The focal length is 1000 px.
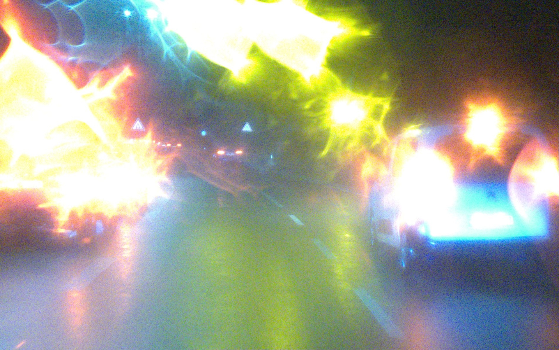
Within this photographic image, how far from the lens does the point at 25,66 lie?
95.7 feet

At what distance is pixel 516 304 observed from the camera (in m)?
10.8

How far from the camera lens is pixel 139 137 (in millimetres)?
58359

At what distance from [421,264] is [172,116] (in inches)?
1895

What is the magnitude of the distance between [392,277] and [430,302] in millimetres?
529

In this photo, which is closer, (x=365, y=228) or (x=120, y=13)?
(x=365, y=228)

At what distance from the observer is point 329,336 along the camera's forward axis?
8.09m

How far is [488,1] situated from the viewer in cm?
3691

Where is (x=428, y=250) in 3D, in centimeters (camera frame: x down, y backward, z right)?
(86, -1097, 166)

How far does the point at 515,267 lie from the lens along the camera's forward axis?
35.6ft

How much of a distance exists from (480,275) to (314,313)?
2473 millimetres

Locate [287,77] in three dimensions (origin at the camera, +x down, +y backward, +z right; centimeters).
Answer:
(-720, -7710, 77)

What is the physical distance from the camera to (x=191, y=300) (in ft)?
33.2

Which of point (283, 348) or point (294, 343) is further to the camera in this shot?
point (294, 343)

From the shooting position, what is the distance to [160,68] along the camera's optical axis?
58.1 metres

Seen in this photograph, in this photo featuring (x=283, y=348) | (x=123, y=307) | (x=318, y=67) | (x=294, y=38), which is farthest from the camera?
(x=318, y=67)

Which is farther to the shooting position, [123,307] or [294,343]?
[123,307]

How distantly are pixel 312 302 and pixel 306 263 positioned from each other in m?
3.40

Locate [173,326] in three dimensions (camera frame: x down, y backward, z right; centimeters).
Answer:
(134, -865, -90)

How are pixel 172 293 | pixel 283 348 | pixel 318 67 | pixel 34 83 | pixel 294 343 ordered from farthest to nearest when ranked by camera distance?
pixel 318 67, pixel 34 83, pixel 172 293, pixel 294 343, pixel 283 348

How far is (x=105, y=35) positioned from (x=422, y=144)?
20.1m

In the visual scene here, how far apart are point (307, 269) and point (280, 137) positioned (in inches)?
2547

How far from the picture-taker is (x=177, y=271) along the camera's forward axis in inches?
508
